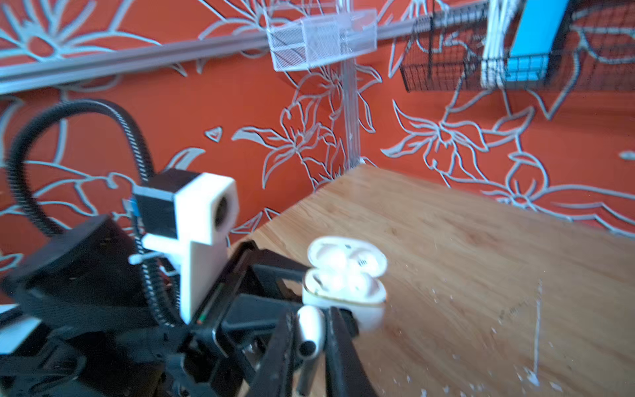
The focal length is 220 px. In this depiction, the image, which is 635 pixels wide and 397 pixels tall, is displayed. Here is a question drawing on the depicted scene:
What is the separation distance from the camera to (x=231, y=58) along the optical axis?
1.721 feet

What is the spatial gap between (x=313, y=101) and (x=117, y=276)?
66.1 cm

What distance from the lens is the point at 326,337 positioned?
0.075m

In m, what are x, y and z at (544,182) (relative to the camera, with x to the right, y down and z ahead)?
(0.530, -0.020, 0.502)

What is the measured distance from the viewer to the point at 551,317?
1.090ft

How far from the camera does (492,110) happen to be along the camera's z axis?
52.1 centimetres

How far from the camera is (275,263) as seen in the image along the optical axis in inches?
6.72

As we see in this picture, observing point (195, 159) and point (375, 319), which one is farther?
point (195, 159)

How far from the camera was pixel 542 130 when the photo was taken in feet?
1.549

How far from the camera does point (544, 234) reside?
0.455 m

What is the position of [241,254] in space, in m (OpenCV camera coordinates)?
(-0.060, 0.051, 0.195)

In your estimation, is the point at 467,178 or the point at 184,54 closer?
the point at 184,54

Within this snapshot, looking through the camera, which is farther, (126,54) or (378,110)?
(378,110)

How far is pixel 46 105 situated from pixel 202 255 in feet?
1.518

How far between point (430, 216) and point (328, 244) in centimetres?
49.0

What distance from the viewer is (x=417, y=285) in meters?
0.411

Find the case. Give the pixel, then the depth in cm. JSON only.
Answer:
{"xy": [343, 285], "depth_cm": 14.1}

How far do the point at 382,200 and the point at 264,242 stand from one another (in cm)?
35.0
